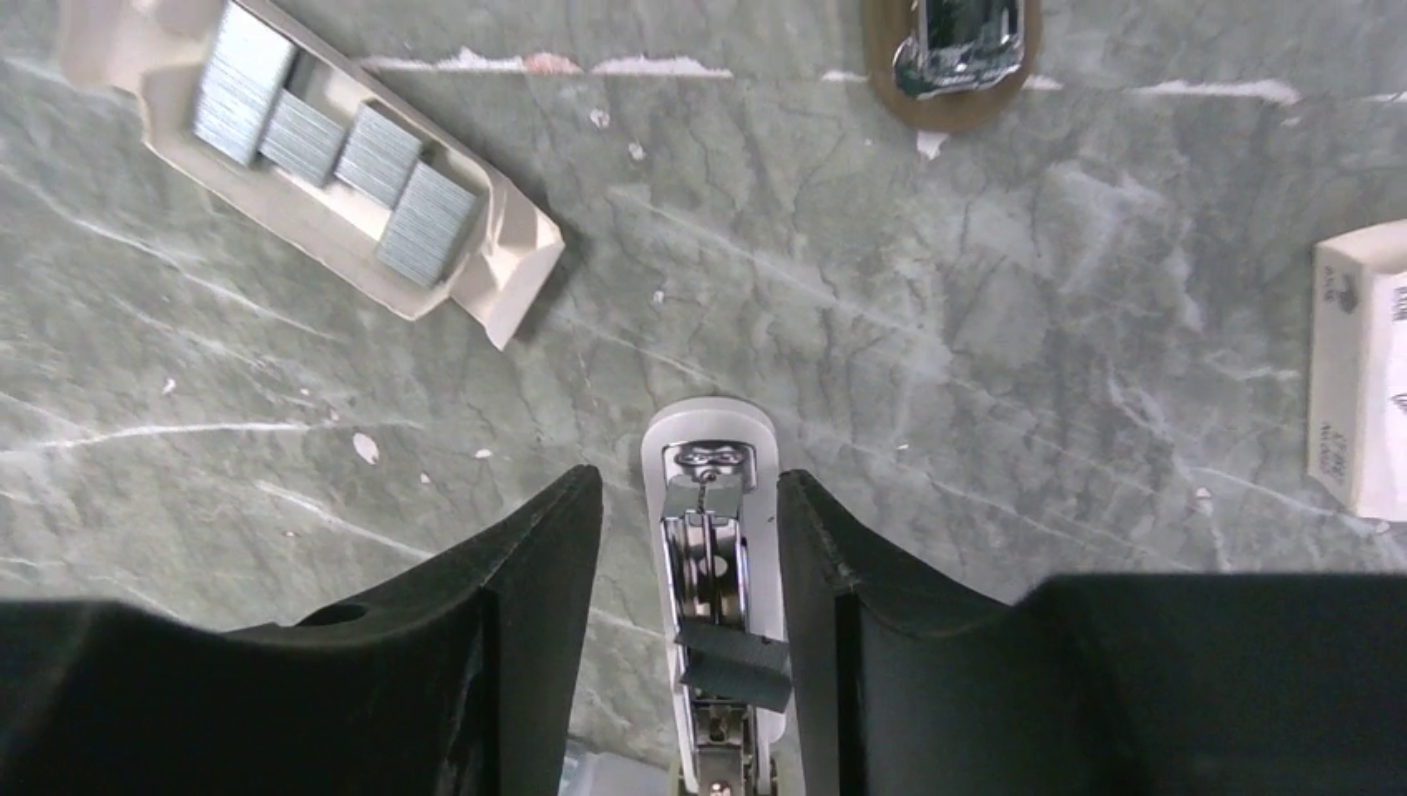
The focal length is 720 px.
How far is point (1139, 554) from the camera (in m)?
0.172
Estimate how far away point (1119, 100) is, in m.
0.126
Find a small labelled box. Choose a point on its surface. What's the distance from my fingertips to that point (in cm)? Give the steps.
Where the fingertips would meet: at (688, 485), depth ≈ 14.9 cm
Small labelled box: at (1361, 261), depth ≈ 12.5 cm
Ahead = object depth - fingertip depth = 12.5 - 14.9 = -2.4 cm
Right of the fingertips ≈ 11.9 cm
Down from the fingertips ≈ -4.2 cm
Distance = √(ahead² + right² + down²) = √((-2.4)² + 11.9² + (-4.2)²) = 12.8 cm
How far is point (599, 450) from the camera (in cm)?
16.7
